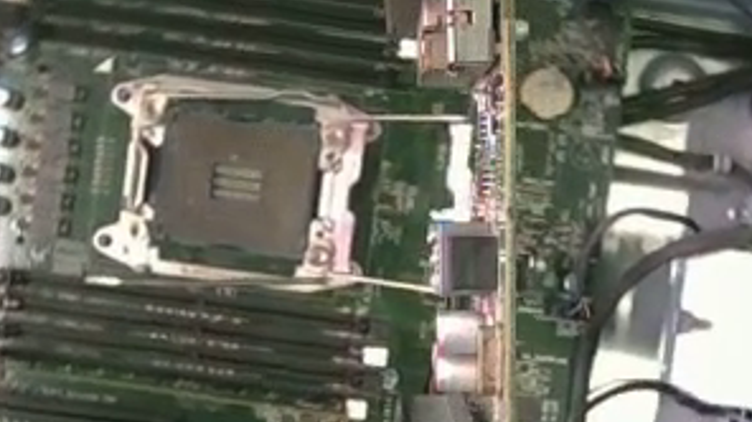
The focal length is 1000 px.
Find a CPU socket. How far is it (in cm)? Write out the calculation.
Pixel: (242, 174)
Edge pixels: (126, 170), (350, 198)
Span in pixels = sqrt((350 - 126)^2 + (198 - 170)^2) = 226 px
Real span: about 8.6 cm
Depth = focal length * real span / span in pixels = 1000 * 8.6 / 226 = 38.1 cm
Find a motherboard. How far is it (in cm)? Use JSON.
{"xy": [163, 240], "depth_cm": 38.3}
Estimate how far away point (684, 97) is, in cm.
40.3
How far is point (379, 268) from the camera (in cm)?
38.7
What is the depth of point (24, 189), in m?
0.381
